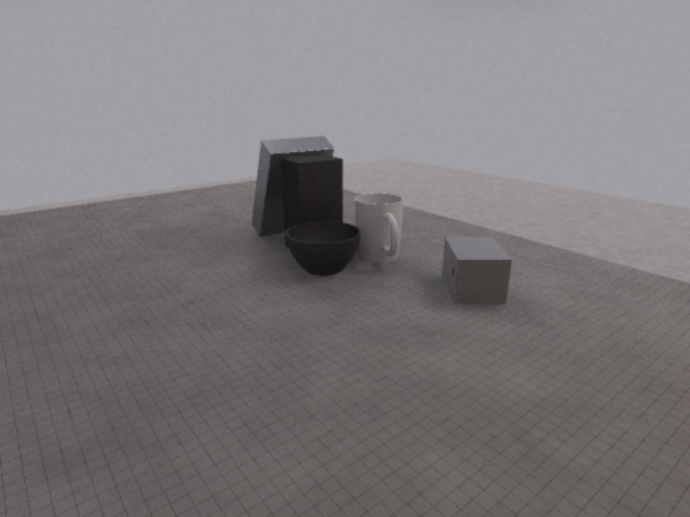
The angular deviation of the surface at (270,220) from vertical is 25 degrees.
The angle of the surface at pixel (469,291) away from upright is 0 degrees.
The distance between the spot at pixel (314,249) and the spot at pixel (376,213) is 11 cm.
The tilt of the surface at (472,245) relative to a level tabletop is 0 degrees.
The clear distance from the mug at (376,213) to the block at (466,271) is 6 cm.
